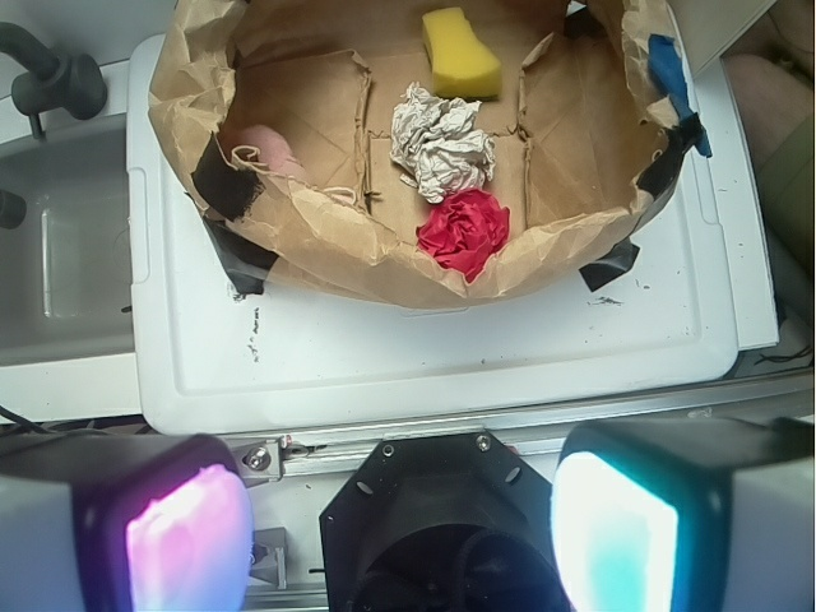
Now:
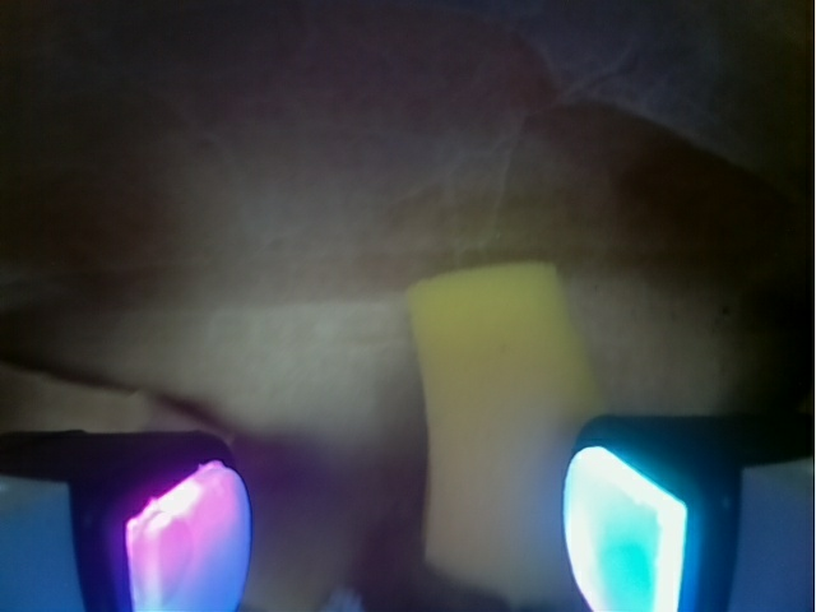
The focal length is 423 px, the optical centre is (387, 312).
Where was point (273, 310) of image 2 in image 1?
[380, 45]
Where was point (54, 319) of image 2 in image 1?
[304, 52]
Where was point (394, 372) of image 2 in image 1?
[420, 60]
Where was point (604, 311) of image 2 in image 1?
[486, 39]
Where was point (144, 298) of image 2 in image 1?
[337, 43]
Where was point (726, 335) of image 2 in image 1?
[529, 44]
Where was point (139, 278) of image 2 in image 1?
[336, 36]
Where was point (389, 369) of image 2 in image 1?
[418, 59]
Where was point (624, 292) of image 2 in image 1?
[492, 33]
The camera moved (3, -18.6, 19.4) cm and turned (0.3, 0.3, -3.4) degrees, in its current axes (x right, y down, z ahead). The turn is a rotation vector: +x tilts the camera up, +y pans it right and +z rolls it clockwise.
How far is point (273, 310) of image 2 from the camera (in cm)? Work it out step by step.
Match in image 1: (380, 45)
Lens distortion: too large to triangulate
Depth: about 9.6 cm
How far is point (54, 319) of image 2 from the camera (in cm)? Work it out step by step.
Match in image 1: (304, 52)
Lens distortion: too large to triangulate
Depth: about 9.5 cm
